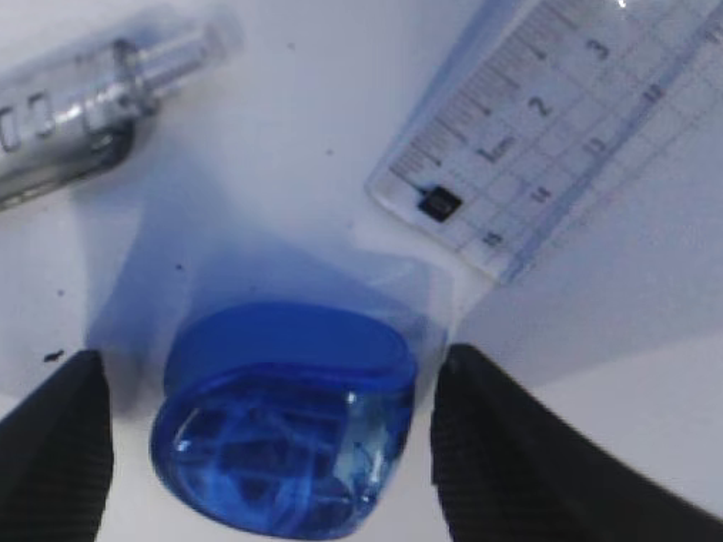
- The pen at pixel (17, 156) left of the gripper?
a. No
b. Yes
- b
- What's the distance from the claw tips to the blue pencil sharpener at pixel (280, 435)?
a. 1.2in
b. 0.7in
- b
